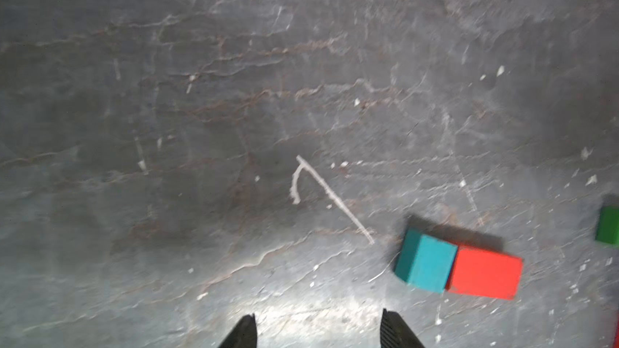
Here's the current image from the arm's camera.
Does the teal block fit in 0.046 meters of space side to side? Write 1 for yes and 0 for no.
1
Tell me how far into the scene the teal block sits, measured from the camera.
around 0.15 meters
